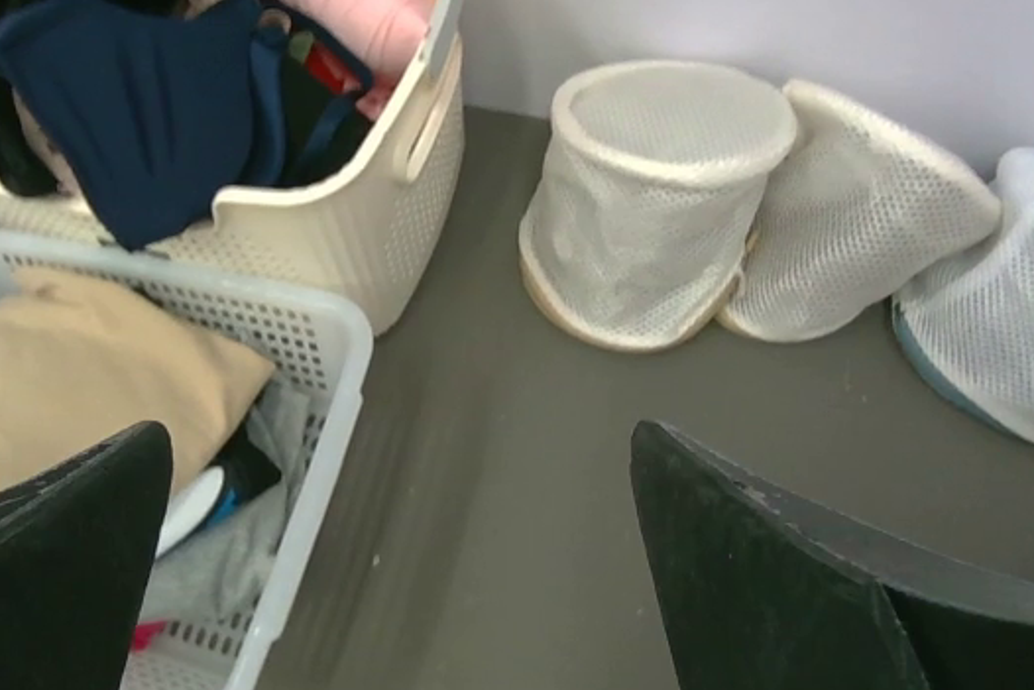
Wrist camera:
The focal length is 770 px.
[request] Which way should the camera pan to push the tan cloth at 71,360 further from the centre of the view, right or left?
[reply] right
[request] If the gripper is at the image centre, which way, right or left, must it move in the image to get away from the white basket at 189,685?
[reply] right
